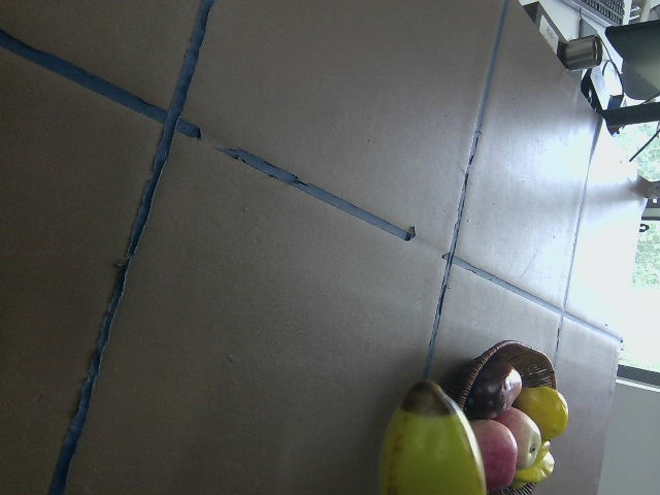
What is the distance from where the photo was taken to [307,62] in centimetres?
43.7

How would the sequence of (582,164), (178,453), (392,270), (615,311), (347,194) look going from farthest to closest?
(615,311) > (582,164) > (392,270) > (347,194) > (178,453)

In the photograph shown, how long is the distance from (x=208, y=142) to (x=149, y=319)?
0.142 m

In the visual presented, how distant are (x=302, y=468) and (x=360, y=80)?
1.272 feet

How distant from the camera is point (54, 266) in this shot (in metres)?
0.305

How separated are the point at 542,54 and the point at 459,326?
464 mm

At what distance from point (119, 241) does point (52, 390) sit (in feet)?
0.343

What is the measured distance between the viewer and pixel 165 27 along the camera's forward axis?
345 mm

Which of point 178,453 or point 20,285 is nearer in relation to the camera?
point 20,285

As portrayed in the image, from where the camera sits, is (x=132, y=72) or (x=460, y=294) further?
(x=460, y=294)

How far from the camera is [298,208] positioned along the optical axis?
440mm

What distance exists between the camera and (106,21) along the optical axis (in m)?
0.318

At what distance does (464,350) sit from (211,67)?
0.484m

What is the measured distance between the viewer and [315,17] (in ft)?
1.441

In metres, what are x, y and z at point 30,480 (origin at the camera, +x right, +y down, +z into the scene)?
(-0.191, 0.146, 0.303)

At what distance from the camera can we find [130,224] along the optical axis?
1.105 feet

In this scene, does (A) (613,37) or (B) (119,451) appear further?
(A) (613,37)

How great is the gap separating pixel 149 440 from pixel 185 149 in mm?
220

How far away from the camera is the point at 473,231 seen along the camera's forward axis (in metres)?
0.655

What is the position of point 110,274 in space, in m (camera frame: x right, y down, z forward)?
(-0.151, 0.017, 0.330)

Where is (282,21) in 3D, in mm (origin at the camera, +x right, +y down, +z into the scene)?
(-42, -198, 414)

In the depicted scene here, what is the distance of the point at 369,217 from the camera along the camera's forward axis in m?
0.508

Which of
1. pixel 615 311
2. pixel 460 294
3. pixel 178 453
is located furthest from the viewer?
pixel 615 311
